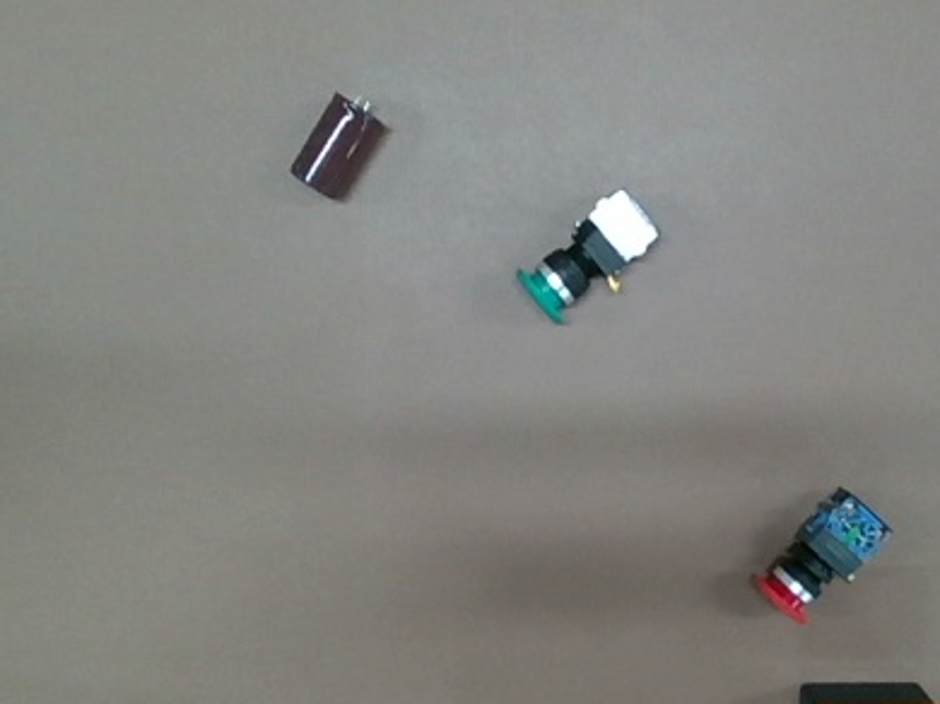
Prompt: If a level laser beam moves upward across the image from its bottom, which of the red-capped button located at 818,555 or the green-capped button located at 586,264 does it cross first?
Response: The red-capped button

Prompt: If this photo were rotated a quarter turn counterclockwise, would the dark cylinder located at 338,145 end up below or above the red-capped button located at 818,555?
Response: Below

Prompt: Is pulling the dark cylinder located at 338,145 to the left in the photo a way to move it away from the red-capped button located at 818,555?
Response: Yes

